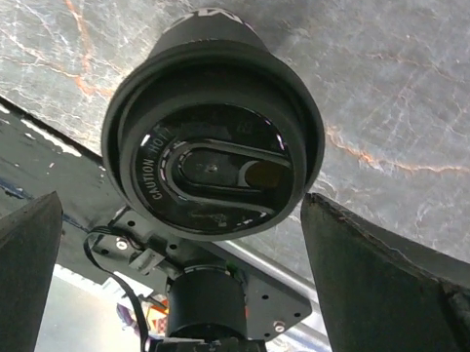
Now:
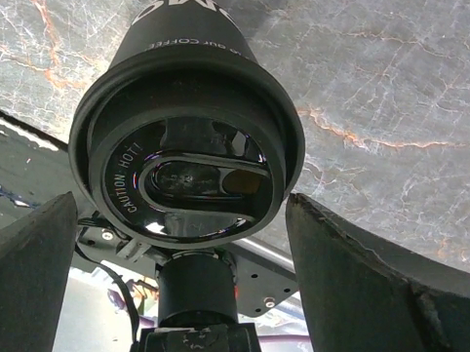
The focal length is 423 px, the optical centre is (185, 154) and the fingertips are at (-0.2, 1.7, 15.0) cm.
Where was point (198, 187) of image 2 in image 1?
[221, 177]
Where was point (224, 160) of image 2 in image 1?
[249, 149]
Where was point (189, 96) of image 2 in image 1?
[219, 83]
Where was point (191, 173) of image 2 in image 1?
[216, 162]
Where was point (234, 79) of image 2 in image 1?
[261, 74]
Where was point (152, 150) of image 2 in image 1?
[181, 136]
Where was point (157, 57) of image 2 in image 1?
[191, 48]
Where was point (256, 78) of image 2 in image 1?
[282, 74]
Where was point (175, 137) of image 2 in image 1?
[203, 124]
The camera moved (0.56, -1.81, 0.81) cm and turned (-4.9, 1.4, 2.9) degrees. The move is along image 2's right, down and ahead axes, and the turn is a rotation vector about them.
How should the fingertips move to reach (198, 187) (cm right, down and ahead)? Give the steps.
In image 1: (221, 177)
Lens distortion: small
Without the rotation = (221, 177) rotated by (4.9, -1.4, -2.9) degrees = (211, 139)
Shift in y = 139 - 187 = -48 px
Pixels from centre = 139 - 154 = -15 px
Depth = (focal length * move down - pixels from centre * move ahead) / shift = (423 * (-1.81) - (-15) * 0.81) / (-48) = (-765.63 - (-12.15)) / (-48) = -753.48 / (-48) = 15.7 cm
Right of the camera = (x - centre x) * depth / focal length = (198 - 185) * 15.7 / 423 = 0.5 cm
Down from the camera = (y - centre y) * depth / focal length = (187 - 154) * 15.7 / 423 = 1.2 cm
Offset = (right, down, depth) - fingertips = (0.5, 1.2, 15.7) - (-0.2, 1.7, 15.0) = (0.7, -0.5, 0.7) cm
Between the fingers? maybe
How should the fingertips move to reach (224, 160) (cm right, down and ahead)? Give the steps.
In image 1: (249, 149)
Lens distortion: small
Without the rotation = (249, 149) rotated by (4.9, -1.4, -2.9) degrees = (238, 110)
Shift in y = 110 - 160 = -50 px
Pixels from centre = 110 - 154 = -44 px
Depth = (focal length * move down - pixels from centre * move ahead) / shift = (423 * (-1.81) - (-44) * 0.81) / (-50) = (-765.63 - (-35.64)) / (-50) = -729.99 / (-50) = 14.6 cm
Right of the camera = (x - centre x) * depth / focal length = (224 - 185) * 14.6 / 423 = 1.3 cm
Down from the camera = (y - centre y) * depth / focal length = (160 - 154) * 14.6 / 423 = 0.2 cm
Offset = (right, down, depth) - fingertips = (1.3, 0.2, 14.6) - (-0.2, 1.7, 15.0) = (1.5, -1.5, -0.4) cm
Between the fingers? maybe
